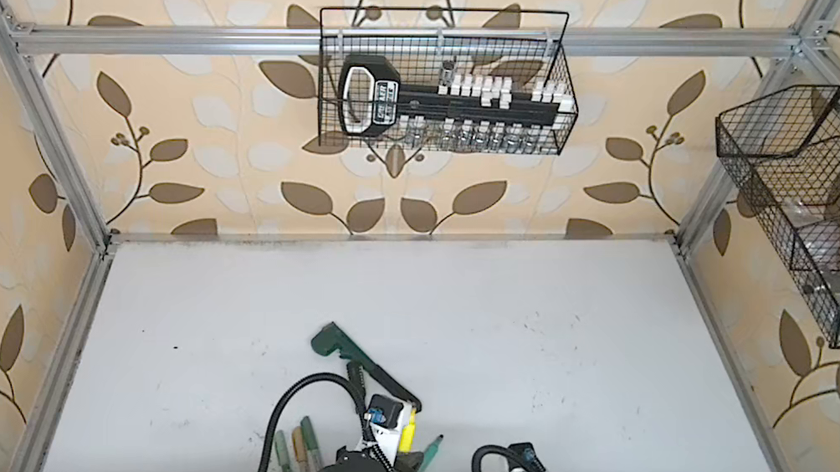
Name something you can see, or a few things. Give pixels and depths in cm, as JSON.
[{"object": "green pipe wrench", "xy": [331, 340], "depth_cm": 105.5}]
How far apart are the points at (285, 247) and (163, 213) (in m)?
0.252
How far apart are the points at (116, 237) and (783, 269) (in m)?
1.147
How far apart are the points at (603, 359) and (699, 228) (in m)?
0.381
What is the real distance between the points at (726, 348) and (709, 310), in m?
0.089
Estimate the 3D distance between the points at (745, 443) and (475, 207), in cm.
60.4
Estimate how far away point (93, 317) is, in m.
1.125
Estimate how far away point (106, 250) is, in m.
1.247
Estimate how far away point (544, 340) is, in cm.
107.9
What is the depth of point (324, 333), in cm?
106.7
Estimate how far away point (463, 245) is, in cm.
121.3
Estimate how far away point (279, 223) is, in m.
1.239
